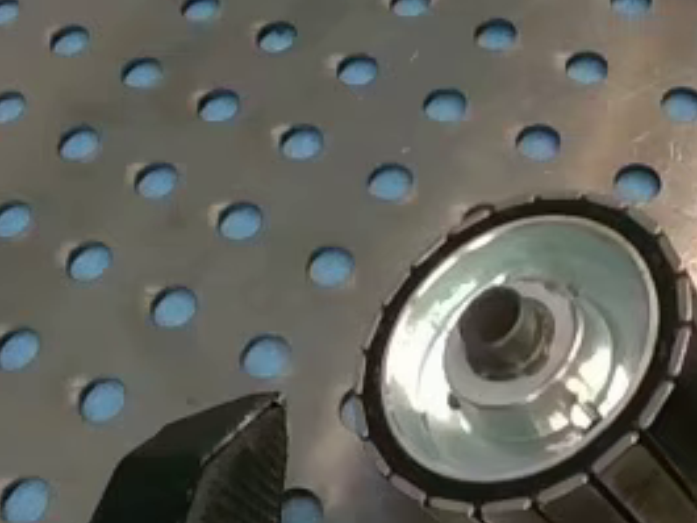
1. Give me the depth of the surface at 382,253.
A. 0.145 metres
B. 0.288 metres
A. 0.145 metres
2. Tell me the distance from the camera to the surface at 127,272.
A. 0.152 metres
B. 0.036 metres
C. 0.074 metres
A. 0.152 metres
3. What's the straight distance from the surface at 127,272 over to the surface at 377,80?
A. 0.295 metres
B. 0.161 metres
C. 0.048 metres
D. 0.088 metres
C. 0.048 metres
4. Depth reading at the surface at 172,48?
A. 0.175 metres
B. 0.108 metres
A. 0.175 metres
